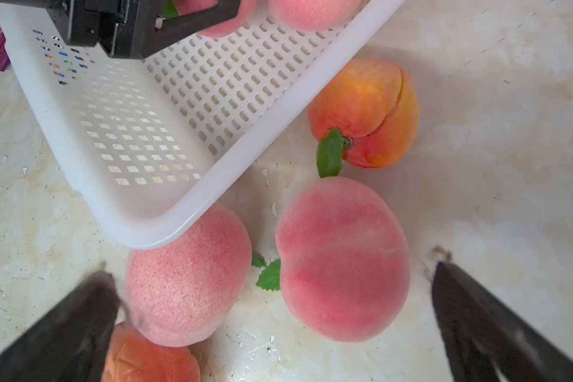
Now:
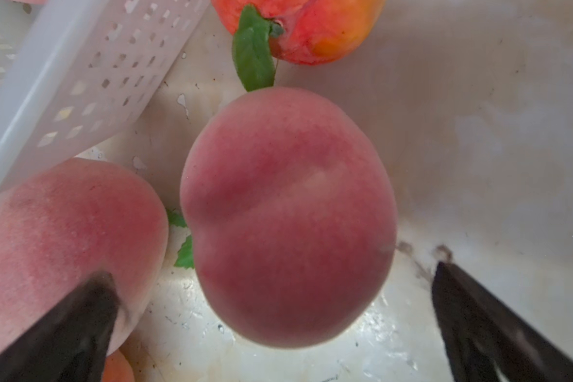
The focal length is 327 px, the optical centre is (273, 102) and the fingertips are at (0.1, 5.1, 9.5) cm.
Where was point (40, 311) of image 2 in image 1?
[193, 284]
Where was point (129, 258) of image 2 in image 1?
[237, 268]
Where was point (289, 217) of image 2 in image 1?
[354, 249]
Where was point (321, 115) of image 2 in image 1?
[373, 198]
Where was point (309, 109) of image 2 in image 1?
[366, 194]
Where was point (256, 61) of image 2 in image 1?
[330, 158]
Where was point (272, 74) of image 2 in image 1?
[338, 168]
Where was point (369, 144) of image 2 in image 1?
[397, 222]
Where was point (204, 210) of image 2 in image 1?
[303, 239]
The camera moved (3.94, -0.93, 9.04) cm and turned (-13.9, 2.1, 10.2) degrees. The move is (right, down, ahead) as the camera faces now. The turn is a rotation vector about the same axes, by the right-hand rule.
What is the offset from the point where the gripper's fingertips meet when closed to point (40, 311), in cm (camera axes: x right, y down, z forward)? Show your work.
Same point in image 1: (193, 284)
Lens distortion: small
Corrected for the turn = (193, 284) rotated by (13.9, -2.1, -10.2) degrees = (213, 203)
Disparity in x = 213 - 40 = 173 px
Pixels from centre = 213 - 273 = -60 px
Depth = (focal length * move right - pixels from centre * move ahead) / disparity = (327 * 3.94 - (-60) * 9.04) / 173 = (1288.38 - (-542.4)) / 173 = 1830.78 / 173 = 10.6 cm
Right of the camera ~ -7.6 cm
Down from the camera ~ 6.4 cm
Offset = (right, down, depth) - fingertips = (-7.6, 6.4, 10.6) - (0.1, 5.1, 9.5) = (-7.7, 1.3, 1.1) cm
Between the fingers? no
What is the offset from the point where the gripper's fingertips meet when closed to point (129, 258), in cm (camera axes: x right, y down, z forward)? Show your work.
Same point in image 1: (237, 268)
Lens distortion: small
Corrected for the turn = (237, 268) rotated by (13.9, -2.1, -10.2) degrees = (249, 183)
Disparity in x = 249 - 129 = 120 px
Pixels from centre = 249 - 273 = -24 px
Depth = (focal length * move right - pixels from centre * move ahead) / disparity = (327 * 3.94 - (-24) * 9.04) / 120 = (1288.38 - (-216.96)) / 120 = 1505.34 / 120 = 12.5 cm
Right of the camera ~ -5.6 cm
Down from the camera ~ 5.7 cm
Offset = (right, down, depth) - fingertips = (-5.6, 5.7, 12.5) - (0.1, 5.1, 9.5) = (-5.7, 0.6, 3.0) cm
Between the fingers? no
